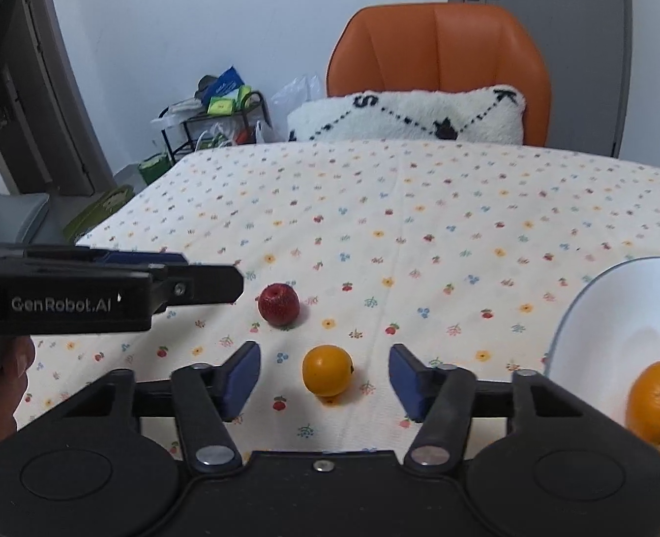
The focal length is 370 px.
Question: How far into the scene is point (325, 178), counting from the camera, in metres?
Answer: Around 0.358 metres.

Question: what is distance of point (334, 198) to the camera
Measure in metres.
Answer: It's about 0.322 metres away.

Question: Let me know the depth of point (367, 344). Measure in metres.
Answer: Looks like 0.198 metres.

Question: From the camera's point of view, is point (105, 198) or point (571, 332) farther away?
Answer: Point (105, 198), I'd say.

Question: Between point (43, 115) and point (89, 452), which is further from where the shot was taken?
Answer: Point (43, 115) is more distant.

Question: Between point (571, 332) and point (89, 452), how far is it, in metres?
Answer: They're about 0.174 metres apart.

Question: Straight-line distance, point (105, 198) to point (334, 198), in metres?
Answer: Estimated: 2.677 metres.

